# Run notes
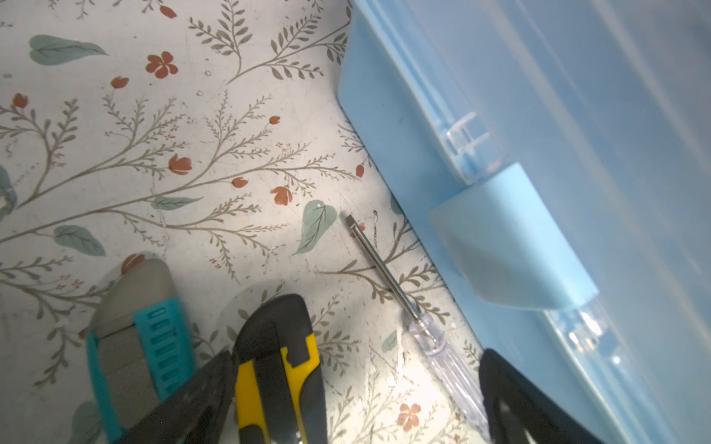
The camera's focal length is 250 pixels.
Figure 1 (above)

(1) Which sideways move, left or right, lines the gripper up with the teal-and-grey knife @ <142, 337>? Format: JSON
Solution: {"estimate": "left"}
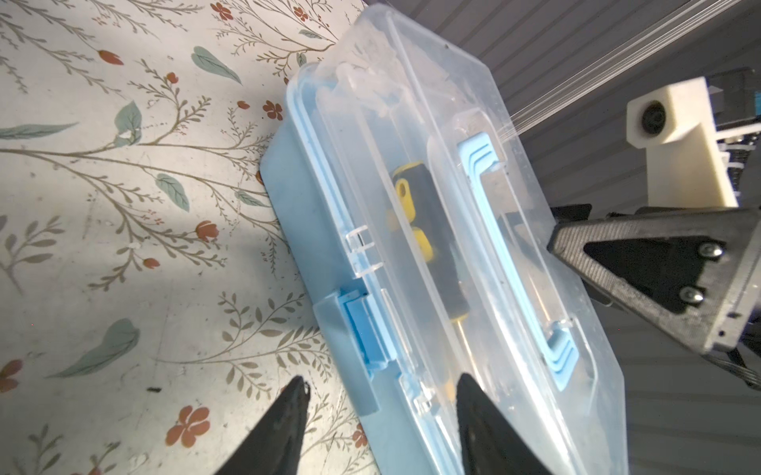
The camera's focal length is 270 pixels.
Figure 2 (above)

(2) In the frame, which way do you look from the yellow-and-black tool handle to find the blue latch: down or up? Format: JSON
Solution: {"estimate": "down"}
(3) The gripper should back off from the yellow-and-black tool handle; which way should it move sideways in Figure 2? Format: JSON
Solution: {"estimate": "left"}
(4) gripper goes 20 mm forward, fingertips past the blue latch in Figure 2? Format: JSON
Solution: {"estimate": false}
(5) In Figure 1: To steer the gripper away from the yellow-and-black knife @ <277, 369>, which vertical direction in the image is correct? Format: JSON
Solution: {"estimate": "up"}
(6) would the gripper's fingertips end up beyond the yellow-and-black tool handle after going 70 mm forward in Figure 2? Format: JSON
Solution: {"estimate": true}
